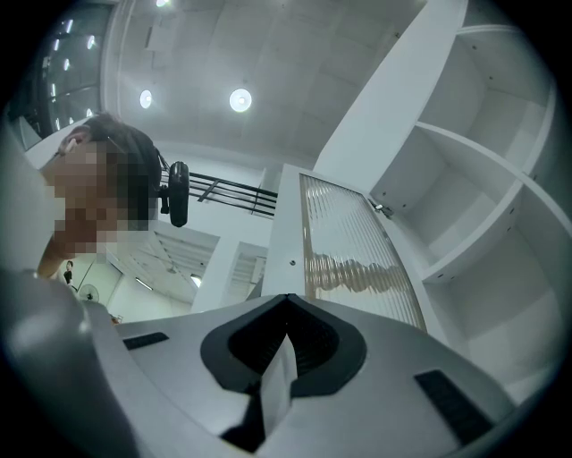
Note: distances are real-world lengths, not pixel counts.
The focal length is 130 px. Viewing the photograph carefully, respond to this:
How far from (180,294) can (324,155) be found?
5347mm

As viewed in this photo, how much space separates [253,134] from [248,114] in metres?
0.627

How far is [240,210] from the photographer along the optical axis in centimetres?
190.5

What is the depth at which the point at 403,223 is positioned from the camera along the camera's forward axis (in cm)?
37.8

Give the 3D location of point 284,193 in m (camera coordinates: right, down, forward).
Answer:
(-0.004, -0.068, 0.260)

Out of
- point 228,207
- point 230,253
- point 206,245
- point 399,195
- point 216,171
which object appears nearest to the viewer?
point 399,195

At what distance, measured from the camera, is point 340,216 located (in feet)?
0.873

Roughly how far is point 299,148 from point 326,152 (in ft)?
8.845

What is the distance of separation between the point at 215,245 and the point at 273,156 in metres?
3.101

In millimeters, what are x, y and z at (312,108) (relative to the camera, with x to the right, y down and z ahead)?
(733, -3399, 3064)

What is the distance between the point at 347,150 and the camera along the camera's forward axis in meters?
1.093

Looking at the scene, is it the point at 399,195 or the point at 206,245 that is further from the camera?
the point at 206,245

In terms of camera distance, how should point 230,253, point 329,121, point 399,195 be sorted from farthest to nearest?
point 329,121, point 230,253, point 399,195

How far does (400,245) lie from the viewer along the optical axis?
256 mm

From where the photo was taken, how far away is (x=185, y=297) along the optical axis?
3.545 m

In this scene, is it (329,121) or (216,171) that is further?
(329,121)

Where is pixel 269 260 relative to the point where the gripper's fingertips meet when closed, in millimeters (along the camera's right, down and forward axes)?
(-13, -15, 47)

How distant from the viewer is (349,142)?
1.072 meters

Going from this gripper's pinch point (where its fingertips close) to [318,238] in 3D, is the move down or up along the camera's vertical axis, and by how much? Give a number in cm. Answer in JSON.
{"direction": "up", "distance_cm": 3.7}

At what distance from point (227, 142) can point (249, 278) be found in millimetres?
3956

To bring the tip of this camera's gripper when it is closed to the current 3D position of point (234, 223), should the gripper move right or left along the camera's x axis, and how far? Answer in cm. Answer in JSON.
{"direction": "left", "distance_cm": 58.7}

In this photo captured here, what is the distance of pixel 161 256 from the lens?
7.095 ft

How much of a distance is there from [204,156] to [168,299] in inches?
189.93

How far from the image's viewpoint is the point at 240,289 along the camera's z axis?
2.805 metres

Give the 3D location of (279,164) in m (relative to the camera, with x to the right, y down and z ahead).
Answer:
(-0.184, -1.629, 3.233)

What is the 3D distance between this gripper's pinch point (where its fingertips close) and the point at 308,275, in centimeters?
5.9

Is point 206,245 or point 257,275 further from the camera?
point 257,275
